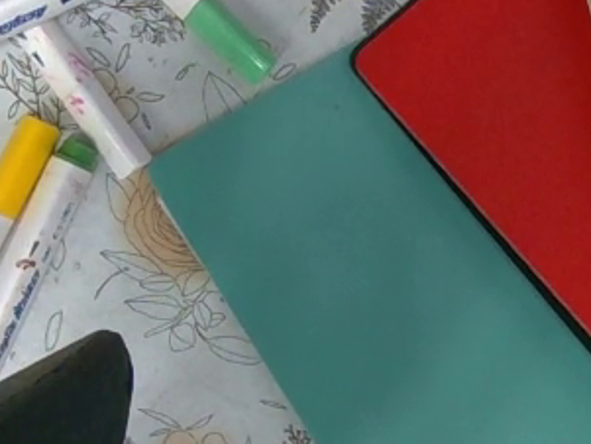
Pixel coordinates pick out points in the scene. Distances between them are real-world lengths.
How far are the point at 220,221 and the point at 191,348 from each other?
43mm

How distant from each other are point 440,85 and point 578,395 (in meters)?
0.122

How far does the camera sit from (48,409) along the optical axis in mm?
115

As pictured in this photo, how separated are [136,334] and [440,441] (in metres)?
0.110

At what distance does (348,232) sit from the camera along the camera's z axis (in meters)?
0.287

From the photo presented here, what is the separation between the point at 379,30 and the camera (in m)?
0.287

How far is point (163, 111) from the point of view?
10.98 inches

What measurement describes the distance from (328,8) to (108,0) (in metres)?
0.071

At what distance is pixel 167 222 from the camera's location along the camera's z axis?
280mm

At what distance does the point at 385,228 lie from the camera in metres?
0.289

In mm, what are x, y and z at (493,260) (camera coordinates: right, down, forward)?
(70, 14, 294)

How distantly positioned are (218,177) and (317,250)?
0.040 meters

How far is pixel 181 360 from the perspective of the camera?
28.1 centimetres

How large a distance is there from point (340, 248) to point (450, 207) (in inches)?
1.63

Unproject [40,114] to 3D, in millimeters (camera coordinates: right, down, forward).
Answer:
(-78, -33, 271)

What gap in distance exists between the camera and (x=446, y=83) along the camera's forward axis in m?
0.286

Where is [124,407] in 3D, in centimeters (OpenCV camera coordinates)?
(-2.9, 3.3, 15.1)

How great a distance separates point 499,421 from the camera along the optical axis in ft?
0.966
